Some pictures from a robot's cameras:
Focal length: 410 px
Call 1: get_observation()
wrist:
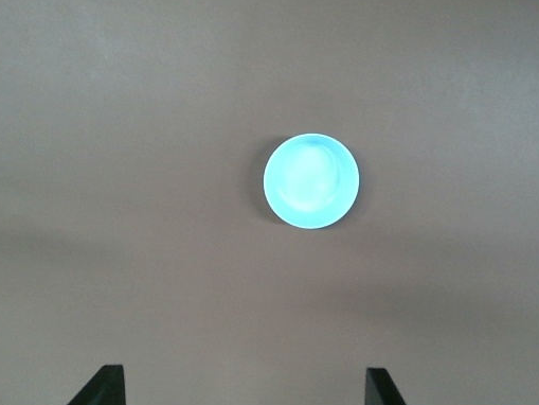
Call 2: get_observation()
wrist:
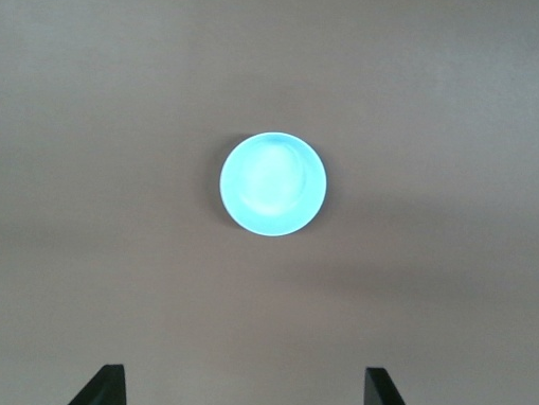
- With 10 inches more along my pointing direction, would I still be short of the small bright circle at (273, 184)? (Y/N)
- Y
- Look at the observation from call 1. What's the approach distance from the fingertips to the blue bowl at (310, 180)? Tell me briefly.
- Around 16 inches to go.
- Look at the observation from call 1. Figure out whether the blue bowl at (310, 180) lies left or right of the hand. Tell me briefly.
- Confirmed: right.
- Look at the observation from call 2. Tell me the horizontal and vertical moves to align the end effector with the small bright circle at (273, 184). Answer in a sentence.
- The offset is 0 inches right and 3 inches up.
